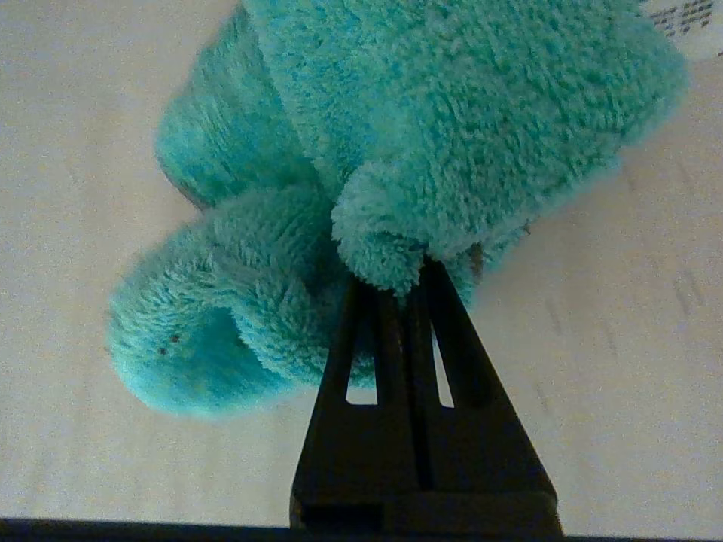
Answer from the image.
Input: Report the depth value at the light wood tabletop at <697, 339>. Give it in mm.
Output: Looks like 131 mm.
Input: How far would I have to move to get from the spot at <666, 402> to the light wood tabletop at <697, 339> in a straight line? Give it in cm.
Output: Best guess: 1.9 cm.
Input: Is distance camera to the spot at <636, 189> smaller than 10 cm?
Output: no
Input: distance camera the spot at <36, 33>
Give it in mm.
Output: Somewhere near 172 mm.
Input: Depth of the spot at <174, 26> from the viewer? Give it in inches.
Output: The camera is 6.3 in from the spot at <174, 26>.
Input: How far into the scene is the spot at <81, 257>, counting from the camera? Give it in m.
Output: Close to 0.151 m.
